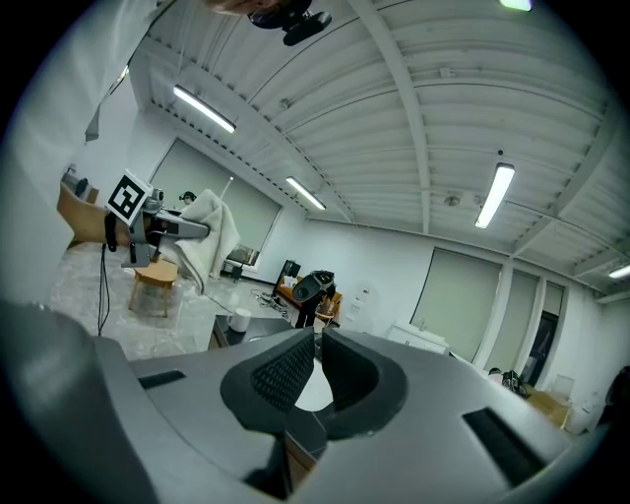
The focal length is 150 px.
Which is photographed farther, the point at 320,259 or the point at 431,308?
the point at 320,259

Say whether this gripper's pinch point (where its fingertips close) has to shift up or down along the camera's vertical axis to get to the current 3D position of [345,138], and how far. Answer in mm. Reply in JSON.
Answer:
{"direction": "up", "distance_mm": 1608}

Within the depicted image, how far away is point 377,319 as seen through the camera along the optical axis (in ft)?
9.99

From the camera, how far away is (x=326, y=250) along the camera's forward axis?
4542 millimetres

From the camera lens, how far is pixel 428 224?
2.54 m

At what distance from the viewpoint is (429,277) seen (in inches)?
106.88

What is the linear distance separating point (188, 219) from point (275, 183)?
4.40 m

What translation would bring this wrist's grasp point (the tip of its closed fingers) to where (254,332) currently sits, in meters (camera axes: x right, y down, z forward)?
(-0.332, 0.384, 0.597)

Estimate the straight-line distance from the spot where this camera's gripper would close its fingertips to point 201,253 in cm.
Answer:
25.2

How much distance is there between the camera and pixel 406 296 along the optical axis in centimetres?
287.3

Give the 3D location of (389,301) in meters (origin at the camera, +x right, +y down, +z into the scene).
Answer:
(1.603, 1.139, 3.041)

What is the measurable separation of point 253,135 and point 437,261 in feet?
14.78

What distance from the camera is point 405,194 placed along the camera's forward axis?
7.622 feet

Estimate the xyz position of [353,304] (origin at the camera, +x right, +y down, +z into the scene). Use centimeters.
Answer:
(89.0, 132.4, 347.6)

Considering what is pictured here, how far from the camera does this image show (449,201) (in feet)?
4.84

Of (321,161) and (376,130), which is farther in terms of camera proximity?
(321,161)

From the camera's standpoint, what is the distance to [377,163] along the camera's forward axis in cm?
197.0

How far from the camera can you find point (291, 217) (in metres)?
4.95

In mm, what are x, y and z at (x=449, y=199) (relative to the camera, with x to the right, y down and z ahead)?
(1673, -656, 1463)

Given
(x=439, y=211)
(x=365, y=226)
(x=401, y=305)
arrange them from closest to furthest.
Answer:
(x=439, y=211) → (x=401, y=305) → (x=365, y=226)

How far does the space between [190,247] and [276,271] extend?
5.01m

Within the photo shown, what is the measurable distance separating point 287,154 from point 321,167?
2.209ft

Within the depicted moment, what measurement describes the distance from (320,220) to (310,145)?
298.7cm

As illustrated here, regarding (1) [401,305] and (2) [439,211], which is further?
(1) [401,305]

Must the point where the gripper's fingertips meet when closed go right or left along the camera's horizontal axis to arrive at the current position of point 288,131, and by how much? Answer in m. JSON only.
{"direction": "left", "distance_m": 0.442}

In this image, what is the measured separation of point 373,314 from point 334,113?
373.1 cm

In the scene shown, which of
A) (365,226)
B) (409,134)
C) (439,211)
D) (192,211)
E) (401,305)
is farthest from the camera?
(365,226)
